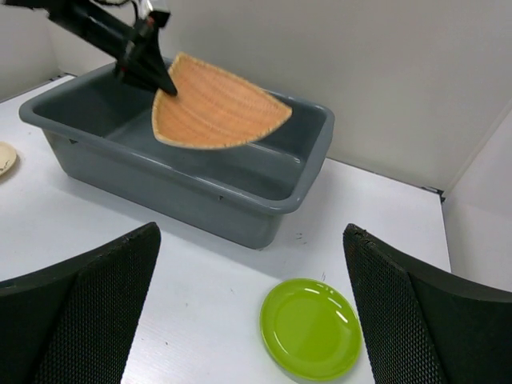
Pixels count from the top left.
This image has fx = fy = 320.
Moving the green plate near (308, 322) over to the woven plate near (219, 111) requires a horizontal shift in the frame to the left.
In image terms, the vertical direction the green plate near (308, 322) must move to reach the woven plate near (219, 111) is up.
